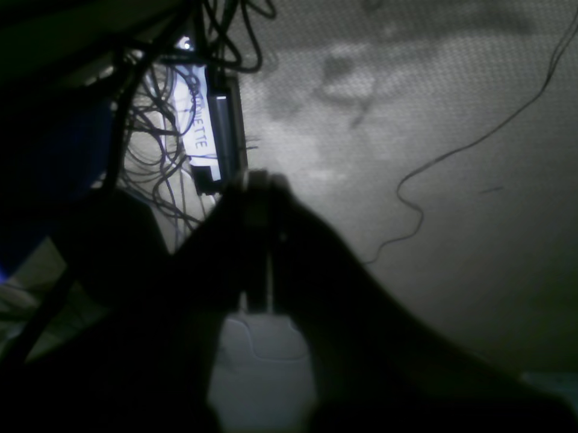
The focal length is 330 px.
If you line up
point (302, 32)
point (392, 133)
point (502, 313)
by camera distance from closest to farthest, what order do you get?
point (302, 32)
point (392, 133)
point (502, 313)

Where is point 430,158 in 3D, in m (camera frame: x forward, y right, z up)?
(0.770, 0.316, 0.131)

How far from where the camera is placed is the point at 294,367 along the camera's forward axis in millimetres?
1216

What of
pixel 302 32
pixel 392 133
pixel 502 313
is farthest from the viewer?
pixel 502 313

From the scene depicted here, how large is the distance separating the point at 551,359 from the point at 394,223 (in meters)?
0.960

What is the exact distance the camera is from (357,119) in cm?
70.4

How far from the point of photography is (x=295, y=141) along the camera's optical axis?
0.721m

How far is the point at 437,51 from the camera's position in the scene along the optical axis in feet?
2.095

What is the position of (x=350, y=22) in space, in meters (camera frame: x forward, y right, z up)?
(0.597, 0.107, 0.346)

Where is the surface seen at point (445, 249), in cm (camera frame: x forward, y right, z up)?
(93.7, 42.3, -9.1)

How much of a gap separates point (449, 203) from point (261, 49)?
575mm

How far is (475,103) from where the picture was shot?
0.702 m

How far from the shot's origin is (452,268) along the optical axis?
0.979m

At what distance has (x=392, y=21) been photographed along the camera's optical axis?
603 millimetres

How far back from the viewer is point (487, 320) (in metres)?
1.126

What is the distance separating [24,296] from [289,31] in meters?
1.082

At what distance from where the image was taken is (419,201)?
83.9 centimetres

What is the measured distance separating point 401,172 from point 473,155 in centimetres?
15.7

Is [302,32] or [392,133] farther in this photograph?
[392,133]

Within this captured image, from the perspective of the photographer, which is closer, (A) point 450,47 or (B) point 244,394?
(A) point 450,47

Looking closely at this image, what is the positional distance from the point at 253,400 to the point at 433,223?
101.3 cm

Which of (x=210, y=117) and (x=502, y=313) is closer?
(x=210, y=117)

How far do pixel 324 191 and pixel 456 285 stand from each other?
537mm
